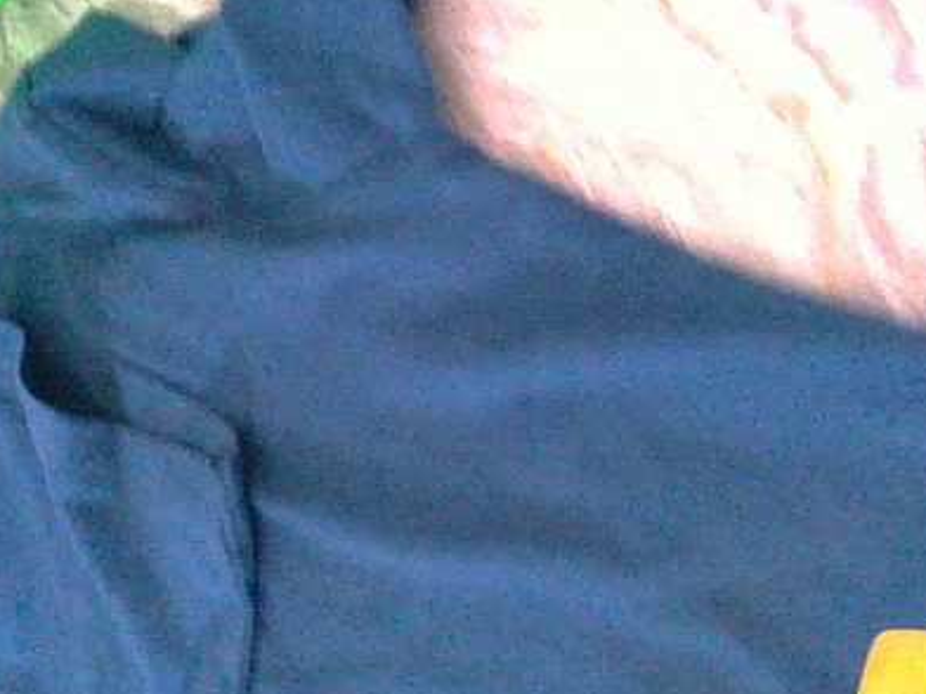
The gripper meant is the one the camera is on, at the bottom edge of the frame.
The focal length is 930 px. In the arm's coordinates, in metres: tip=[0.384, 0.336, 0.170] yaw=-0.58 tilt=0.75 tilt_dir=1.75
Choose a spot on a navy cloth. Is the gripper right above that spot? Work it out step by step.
Navy cloth: pixel (376, 527)
Going straight down, the gripper lands at: (742, 519)
Offset right in the picture ≈ -0.101 m
Offset up in the picture ≈ -0.006 m
Picture right, in the arm's axes = (cos(yaw), sin(yaw)) = (cos(-0.58), sin(-0.58)) = (0.836, -0.548)
Picture up, in the arm's axes = (-sin(yaw), cos(yaw)) = (0.548, 0.836)
Move = offset right × picture right + offset up × picture up = -0.101 × (0.836, -0.548) + (-0.006) × (0.548, 0.836) = (-0.088, 0.050) m
Goal = tip + move = (0.384, 0.336) + (-0.088, 0.050) = (0.296, 0.386) m
Distance to move = √((-0.088)² + 0.050²) = 0.101 m
Lined up (within 0.02 m)? 0.101 ≥ 0.02, so no
